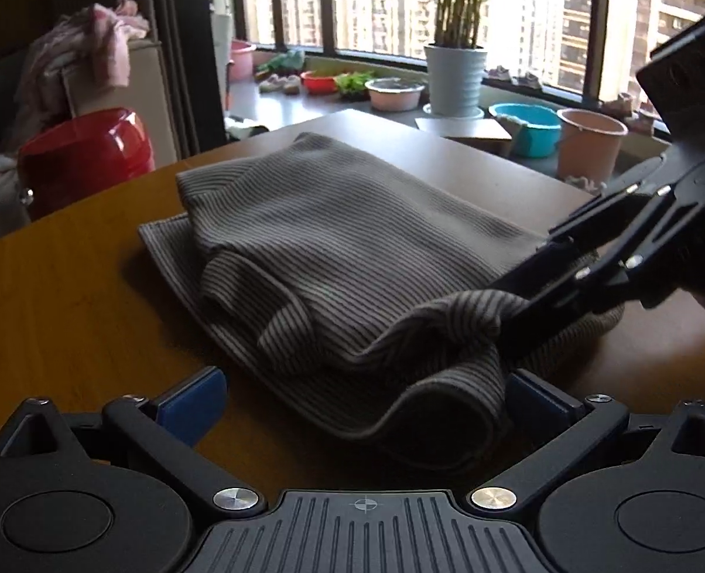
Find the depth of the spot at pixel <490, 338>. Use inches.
About 7.0 in
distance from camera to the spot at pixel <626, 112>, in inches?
About 62.7 in
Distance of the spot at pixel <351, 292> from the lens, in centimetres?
About 22.8 cm
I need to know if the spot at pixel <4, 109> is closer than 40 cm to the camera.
No
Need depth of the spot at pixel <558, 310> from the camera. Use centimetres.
About 17.2 cm
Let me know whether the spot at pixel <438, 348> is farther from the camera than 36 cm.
No
